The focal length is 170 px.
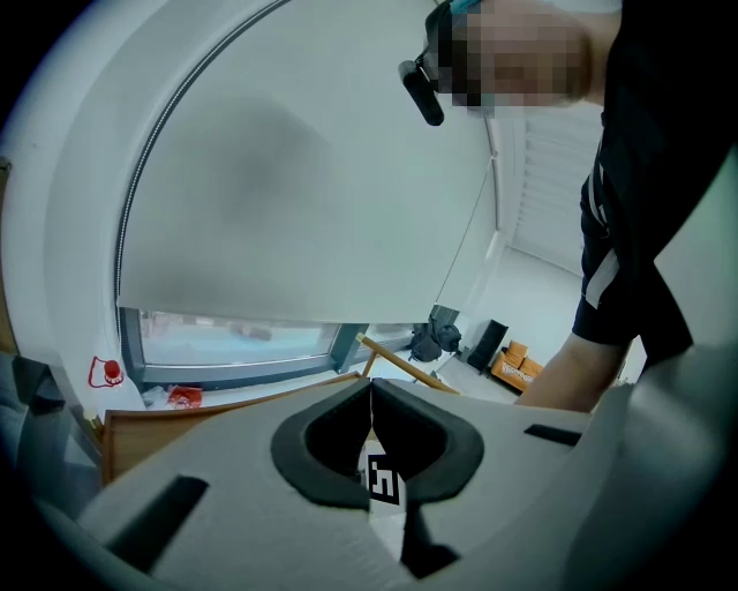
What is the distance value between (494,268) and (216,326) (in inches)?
159.95

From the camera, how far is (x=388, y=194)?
598 millimetres

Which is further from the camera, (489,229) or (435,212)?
(489,229)

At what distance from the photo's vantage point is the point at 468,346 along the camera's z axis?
349.1 centimetres

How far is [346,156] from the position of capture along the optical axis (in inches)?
16.67

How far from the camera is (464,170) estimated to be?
0.989 metres

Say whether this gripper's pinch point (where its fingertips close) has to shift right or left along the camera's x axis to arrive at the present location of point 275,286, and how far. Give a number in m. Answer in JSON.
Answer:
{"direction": "left", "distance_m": 0.263}

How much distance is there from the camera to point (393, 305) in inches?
37.26

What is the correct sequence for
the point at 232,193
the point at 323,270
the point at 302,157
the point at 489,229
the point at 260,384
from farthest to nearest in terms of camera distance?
the point at 489,229 → the point at 260,384 → the point at 323,270 → the point at 302,157 → the point at 232,193

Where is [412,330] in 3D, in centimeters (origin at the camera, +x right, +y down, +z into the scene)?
(42.4, 40.2, 170.0)

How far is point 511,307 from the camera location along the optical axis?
3186 mm

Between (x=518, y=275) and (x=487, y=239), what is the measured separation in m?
1.743

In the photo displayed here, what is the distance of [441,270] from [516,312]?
127.87 inches

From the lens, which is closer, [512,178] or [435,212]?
[435,212]

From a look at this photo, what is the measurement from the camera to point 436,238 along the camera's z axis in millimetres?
1025

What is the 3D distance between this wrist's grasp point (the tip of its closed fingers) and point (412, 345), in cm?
157.8

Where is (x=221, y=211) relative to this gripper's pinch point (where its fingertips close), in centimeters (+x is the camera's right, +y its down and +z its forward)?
(-31.7, -21.8, 17.2)

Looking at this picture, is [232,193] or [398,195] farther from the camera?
[398,195]

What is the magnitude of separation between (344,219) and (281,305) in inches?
12.40

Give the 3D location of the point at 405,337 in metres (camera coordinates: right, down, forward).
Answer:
(0.337, 0.448, 1.615)

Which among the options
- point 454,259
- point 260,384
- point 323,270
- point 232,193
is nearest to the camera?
point 232,193

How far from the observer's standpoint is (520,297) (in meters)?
3.115

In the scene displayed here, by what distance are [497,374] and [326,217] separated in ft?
13.441

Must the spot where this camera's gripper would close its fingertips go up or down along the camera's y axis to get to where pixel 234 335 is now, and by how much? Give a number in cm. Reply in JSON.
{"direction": "down", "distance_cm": 15.9}

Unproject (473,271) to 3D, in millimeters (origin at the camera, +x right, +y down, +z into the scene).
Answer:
(1521, -278, 2345)

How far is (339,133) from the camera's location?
1.237 ft

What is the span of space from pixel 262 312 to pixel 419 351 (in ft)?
4.648
